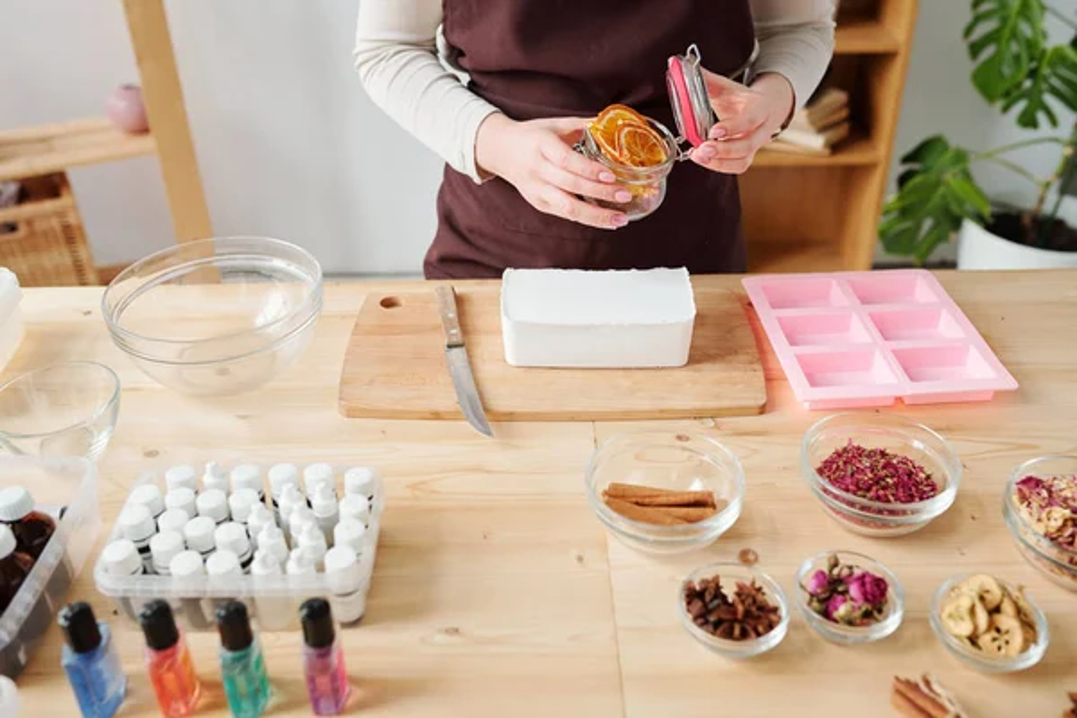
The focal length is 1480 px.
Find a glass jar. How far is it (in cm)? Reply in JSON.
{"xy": [686, 128], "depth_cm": 135.2}
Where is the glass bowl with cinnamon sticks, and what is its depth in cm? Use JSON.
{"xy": [665, 490], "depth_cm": 125.5}
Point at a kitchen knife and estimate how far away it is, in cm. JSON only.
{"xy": [460, 363], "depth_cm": 139.4}
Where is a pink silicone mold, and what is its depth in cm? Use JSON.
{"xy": [873, 338], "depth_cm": 142.0}
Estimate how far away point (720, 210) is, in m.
1.657
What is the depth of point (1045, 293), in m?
1.530
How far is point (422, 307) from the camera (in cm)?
148.9
